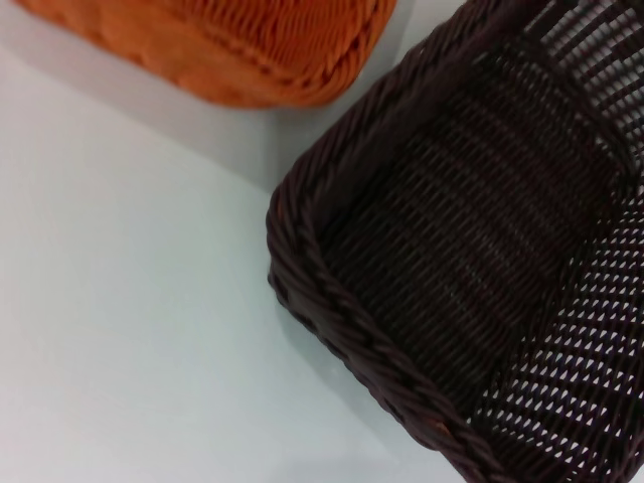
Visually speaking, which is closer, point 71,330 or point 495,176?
point 71,330

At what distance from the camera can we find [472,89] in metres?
0.383

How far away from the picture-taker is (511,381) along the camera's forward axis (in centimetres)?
34.1

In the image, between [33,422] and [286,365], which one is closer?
[33,422]

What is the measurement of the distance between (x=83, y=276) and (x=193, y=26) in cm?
12.9

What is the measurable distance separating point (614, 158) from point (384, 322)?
0.212 metres

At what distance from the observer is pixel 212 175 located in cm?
32.0

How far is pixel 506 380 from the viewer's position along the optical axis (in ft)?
1.129

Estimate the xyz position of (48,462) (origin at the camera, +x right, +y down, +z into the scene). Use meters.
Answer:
(-0.121, 0.095, 0.265)

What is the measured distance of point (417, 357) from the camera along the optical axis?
13.00 inches

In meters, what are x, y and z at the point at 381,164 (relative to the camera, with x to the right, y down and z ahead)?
(0.030, -0.045, 0.347)

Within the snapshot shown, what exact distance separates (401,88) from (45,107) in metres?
0.171

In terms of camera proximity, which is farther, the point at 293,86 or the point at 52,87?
the point at 52,87

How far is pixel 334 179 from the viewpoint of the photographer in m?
0.236

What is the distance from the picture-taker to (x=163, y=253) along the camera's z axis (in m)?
0.302

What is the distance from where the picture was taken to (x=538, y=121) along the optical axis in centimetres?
39.7

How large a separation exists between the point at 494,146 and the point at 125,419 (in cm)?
25.9
